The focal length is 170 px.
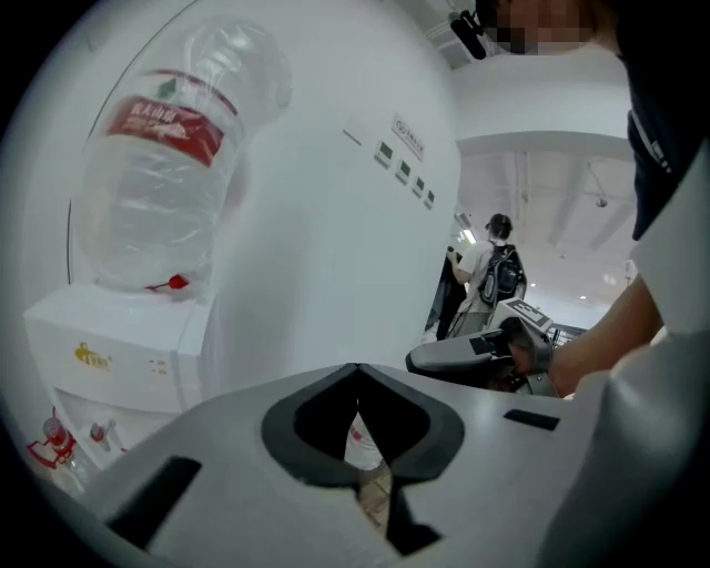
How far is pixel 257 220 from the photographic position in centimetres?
37.3

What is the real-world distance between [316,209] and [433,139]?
0.87 m

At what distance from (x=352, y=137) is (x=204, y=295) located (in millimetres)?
619

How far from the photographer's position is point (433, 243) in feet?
3.06

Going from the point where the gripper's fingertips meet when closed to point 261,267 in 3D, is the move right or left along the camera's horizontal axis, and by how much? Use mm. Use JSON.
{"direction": "left", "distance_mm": 257}

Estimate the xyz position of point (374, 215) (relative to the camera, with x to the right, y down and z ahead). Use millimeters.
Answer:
(73, -260, 604)

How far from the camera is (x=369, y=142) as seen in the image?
19.83 inches

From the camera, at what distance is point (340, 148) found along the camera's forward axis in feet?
1.47

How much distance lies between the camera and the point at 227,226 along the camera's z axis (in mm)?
331

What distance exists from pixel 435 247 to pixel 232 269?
3.334 feet

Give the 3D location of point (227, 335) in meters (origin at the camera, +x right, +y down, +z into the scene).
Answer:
(-0.347, 0.140, 0.382)

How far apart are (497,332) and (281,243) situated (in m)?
0.48

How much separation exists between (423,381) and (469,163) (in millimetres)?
3848

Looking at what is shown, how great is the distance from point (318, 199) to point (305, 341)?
1.517 ft

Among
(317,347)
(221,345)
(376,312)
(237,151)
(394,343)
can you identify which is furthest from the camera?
(394,343)

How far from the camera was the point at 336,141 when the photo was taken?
17.05 inches

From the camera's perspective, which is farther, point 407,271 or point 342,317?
point 407,271

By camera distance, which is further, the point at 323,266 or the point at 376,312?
the point at 376,312

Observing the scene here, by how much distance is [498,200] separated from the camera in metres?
2.89

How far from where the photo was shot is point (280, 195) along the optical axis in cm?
38.9

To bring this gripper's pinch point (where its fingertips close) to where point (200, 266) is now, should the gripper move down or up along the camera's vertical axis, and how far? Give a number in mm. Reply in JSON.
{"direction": "up", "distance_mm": 81}

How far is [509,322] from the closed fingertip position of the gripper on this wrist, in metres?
0.16

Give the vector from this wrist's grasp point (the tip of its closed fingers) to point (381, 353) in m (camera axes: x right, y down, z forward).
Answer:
(0.132, 0.321, 0.750)

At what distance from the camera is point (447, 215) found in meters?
0.99

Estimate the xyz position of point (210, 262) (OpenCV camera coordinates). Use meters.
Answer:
(-0.248, -0.038, 0.232)

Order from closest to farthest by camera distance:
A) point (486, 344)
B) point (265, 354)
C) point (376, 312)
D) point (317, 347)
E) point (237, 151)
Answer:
point (486, 344), point (237, 151), point (265, 354), point (317, 347), point (376, 312)

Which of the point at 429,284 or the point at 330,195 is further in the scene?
the point at 429,284
